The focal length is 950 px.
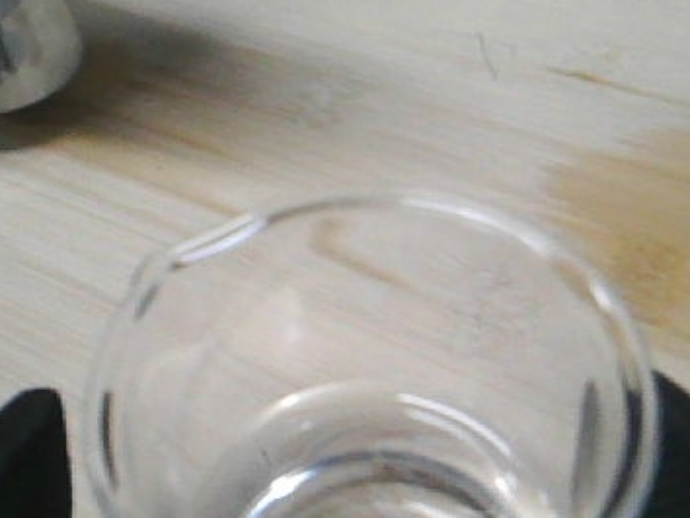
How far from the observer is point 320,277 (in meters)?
0.146

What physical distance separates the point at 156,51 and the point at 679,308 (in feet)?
0.444

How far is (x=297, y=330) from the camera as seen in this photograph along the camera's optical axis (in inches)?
5.89

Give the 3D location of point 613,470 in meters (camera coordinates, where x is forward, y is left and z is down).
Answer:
(0.103, -0.028, 0.022)

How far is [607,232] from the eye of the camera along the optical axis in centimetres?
17.9

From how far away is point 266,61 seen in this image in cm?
22.4

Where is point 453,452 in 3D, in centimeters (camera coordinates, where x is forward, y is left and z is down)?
(14.6, -1.6, 2.9)

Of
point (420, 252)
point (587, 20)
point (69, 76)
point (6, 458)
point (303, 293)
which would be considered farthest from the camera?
point (587, 20)

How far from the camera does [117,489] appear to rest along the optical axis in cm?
9.4

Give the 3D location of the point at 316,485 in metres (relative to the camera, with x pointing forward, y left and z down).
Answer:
(0.143, 0.004, 0.033)

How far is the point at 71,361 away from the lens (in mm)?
163

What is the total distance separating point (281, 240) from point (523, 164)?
3.03 inches

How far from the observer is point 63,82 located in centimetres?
20.4

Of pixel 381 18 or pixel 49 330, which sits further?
pixel 381 18

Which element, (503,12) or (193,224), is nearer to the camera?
(193,224)

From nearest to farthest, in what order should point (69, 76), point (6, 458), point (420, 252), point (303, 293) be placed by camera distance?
point (6, 458) → point (303, 293) → point (420, 252) → point (69, 76)

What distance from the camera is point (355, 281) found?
6.02 inches

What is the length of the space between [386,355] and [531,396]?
0.024m

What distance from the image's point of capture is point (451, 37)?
8.96 inches

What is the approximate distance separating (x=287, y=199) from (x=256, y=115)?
30 mm

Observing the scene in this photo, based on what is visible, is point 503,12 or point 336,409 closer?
point 336,409

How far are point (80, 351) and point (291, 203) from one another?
5.0cm

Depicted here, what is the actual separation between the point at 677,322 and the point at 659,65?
0.077 meters
